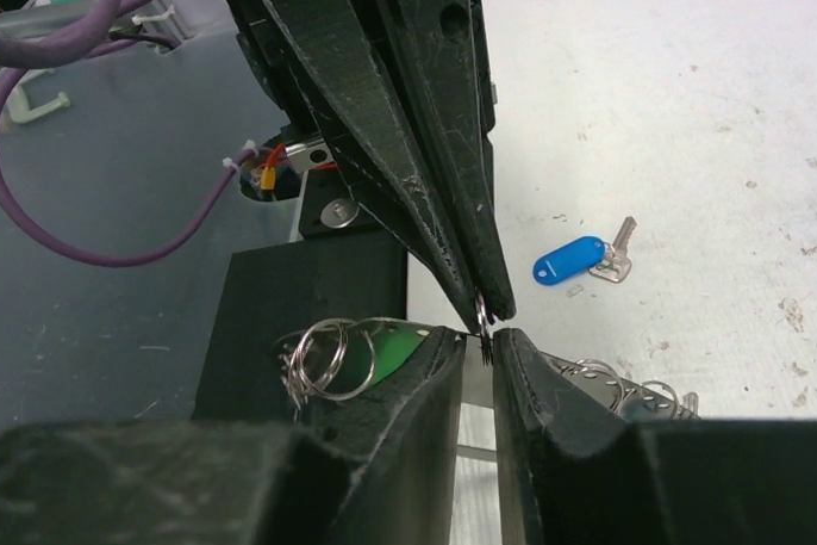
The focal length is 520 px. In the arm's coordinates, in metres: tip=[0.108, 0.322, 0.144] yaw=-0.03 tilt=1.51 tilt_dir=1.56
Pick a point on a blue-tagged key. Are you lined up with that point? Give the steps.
Blue-tagged key: pixel (579, 255)
Spot straight below the gripper: (475, 339)
Gap right in the image ≈ 0.039 m
Gap up in the image ≈ 0.134 m
Image right, in the arm's axes = (cos(yaw), sin(yaw)) = (cos(-0.03), sin(-0.03)) = (1.000, -0.030)
Image up, in the arm's axes = (-sin(yaw), cos(yaw)) = (0.030, 1.000)
Move = gap right × image right + gap up × image up = 0.039 × (1.000, -0.030) + 0.134 × (0.030, 1.000) = (0.043, 0.133) m
New position = tip + move = (0.108, 0.322) + (0.043, 0.133) = (0.151, 0.455) m
Length of the move = √(0.043² + 0.133²) = 0.140 m
Lined up (within 0.02 m)? 0.140 ≥ 0.02, so no
